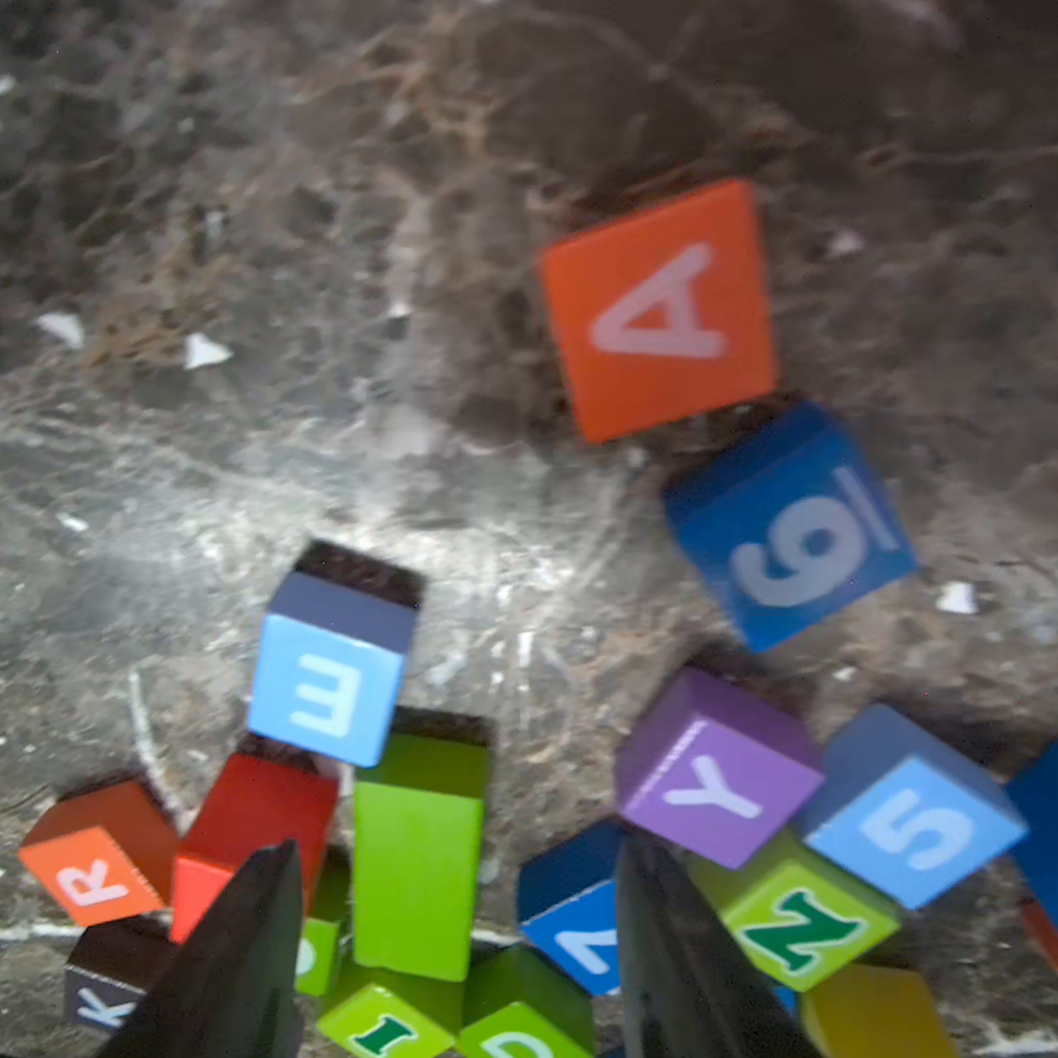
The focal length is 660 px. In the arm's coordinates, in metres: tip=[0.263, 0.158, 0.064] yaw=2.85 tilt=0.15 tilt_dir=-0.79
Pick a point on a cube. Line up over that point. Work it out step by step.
Cube: at (717, 763)
Going straight down, the gripper lands at: (489, 652)
Gap right in the image ~ 0.047 m
Gap up in the image ~ -0.010 m
Image right, in the arm's axes = (cos(yaw), sin(yaw)) = (cos(2.85), sin(2.85)) = (-0.958, 0.287)
Image up, in the arm's axes = (-sin(yaw), cos(yaw)) = (-0.287, -0.958)
Move = gap right * image right + gap up * image up = 0.047 * (-0.958, 0.287) + (-0.010) * (-0.287, -0.958) = (-0.042, 0.023) m
Goal = tip + move = (0.263, 0.158) + (-0.042, 0.023) = (0.221, 0.181) m
Distance to move = sqrt((-0.042)**2 + 0.023**2) = 0.048 m
Already lined up (within 0.02 m)? 0.048 >= 0.02, so no
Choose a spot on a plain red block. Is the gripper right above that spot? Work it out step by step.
Plain red block: at (266, 803)
Going straight down, the gripper lands at: (489, 652)
Gap right in the image ~ -0.050 m
Gap up in the image ~ -0.036 m
Image right, in the arm's axes = (cos(yaw), sin(yaw)) = (cos(2.85), sin(2.85)) = (-0.958, 0.287)
Image up, in the arm's axes = (-sin(yaw), cos(yaw)) = (-0.287, -0.958)
Move = gap right * image right + gap up * image up = -0.050 * (-0.958, 0.287) + (-0.036) * (-0.287, -0.958) = (0.058, 0.020) m
Goal = tip + move = (0.263, 0.158) + (0.058, 0.020) = (0.321, 0.178) m
Distance to move = sqrt(0.058**2 + 0.020**2) = 0.061 m
Lined up (within 0.02 m)? 0.061 >= 0.02, so no
